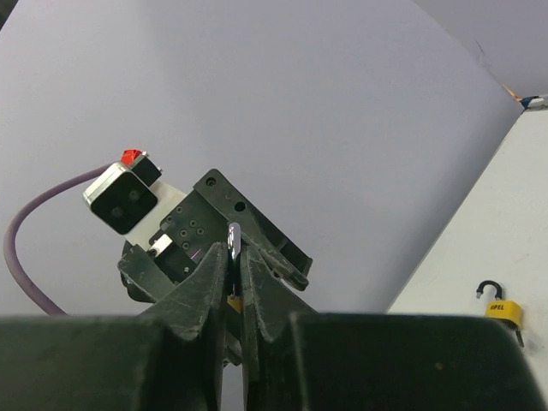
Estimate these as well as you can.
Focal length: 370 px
1.9 metres — is the spot at pixel (379, 113) closer than that to the camera? (yes/no)

yes

Say the depth of the spot at pixel (396, 191). (Unit: metres)

Its depth is about 0.842 metres.

the spot at pixel (459, 206) or the spot at pixel (62, 251) nearer to camera

It looks like the spot at pixel (62, 251) is nearer.

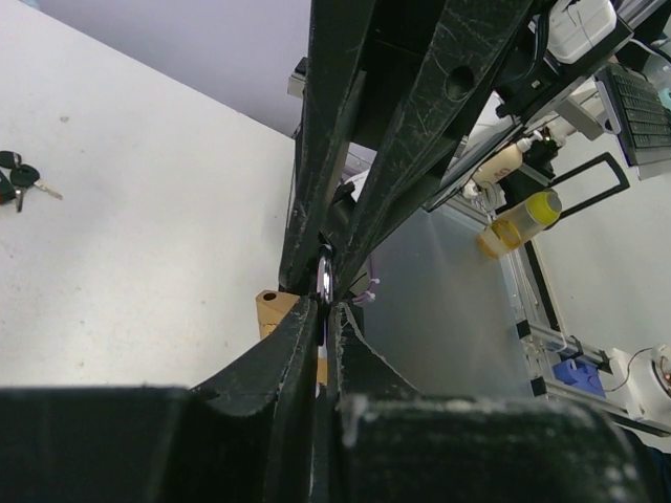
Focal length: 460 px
1.6 metres — is the spot at pixel (552, 242) closer than that to the camera? (yes/no)

no

Say the depth of the spot at pixel (84, 266). (Unit: metres)

Its depth is about 0.488 metres.

the spot at pixel (82, 104) or the spot at pixel (278, 160) nearer to camera

It looks like the spot at pixel (82, 104) is nearer.

